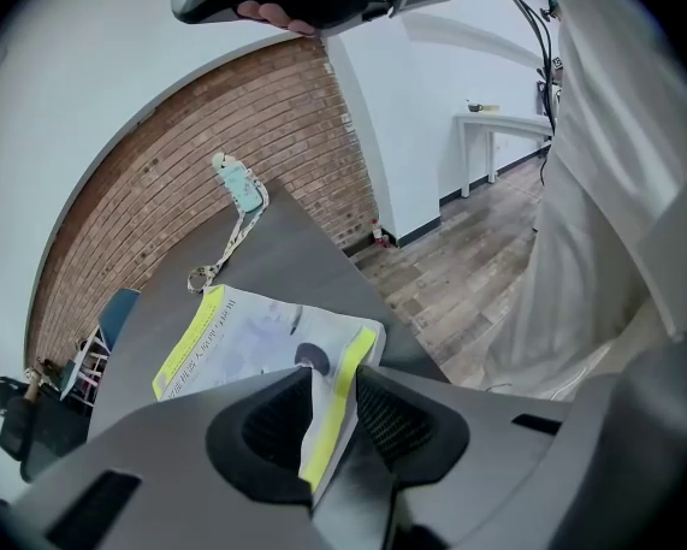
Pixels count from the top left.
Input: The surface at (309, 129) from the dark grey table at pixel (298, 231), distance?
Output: About 101.5 cm
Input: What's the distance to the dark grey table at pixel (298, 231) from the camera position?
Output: About 35.2 cm
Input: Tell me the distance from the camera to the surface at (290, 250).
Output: About 31.3 cm
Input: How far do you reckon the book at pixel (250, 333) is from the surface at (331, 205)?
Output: About 124.5 cm
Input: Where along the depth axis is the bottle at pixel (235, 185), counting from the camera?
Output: About 56.4 cm
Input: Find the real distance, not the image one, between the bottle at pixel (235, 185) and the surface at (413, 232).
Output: About 128.9 cm
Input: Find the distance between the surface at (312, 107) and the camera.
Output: About 87.2 cm
